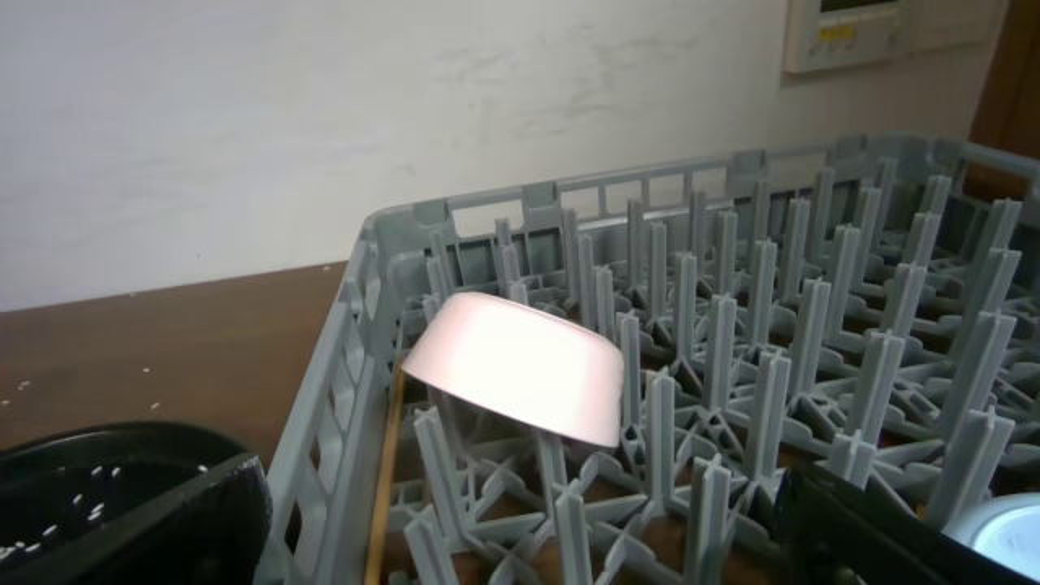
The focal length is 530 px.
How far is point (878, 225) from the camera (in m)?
0.448
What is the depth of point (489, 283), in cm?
49.7
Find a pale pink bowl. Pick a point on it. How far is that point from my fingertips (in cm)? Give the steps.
Where the fingertips would meet: at (514, 484), depth ≈ 9.5 cm
Pale pink bowl: at (511, 358), depth ≈ 23.6 cm
Ahead = object depth - fingertip depth = 23.6 - 9.5 = 14.1 cm
Right of the fingertips ≈ -0.2 cm
Down from the fingertips ≈ -0.5 cm
Distance = √(ahead² + right² + down²) = √(14.1² + (-0.2)² + (-0.5)²) = 14.1 cm
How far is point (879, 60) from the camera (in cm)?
56.5
